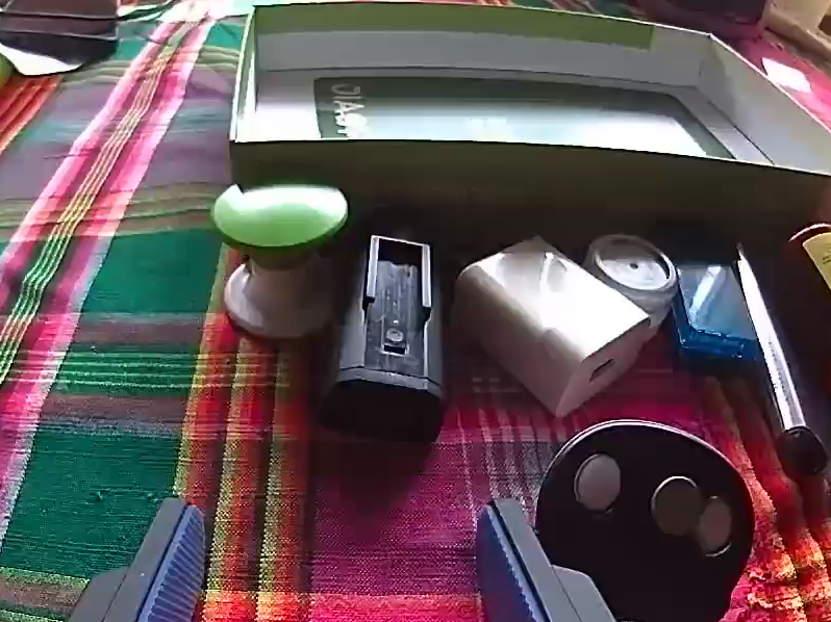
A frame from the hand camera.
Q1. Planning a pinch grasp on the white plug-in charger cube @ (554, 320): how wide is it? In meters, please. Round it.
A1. 0.05 m.

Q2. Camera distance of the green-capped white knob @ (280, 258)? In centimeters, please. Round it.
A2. 15 cm.

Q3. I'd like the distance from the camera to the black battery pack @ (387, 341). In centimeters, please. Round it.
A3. 14 cm.

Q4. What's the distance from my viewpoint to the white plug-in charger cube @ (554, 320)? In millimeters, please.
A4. 142 mm.

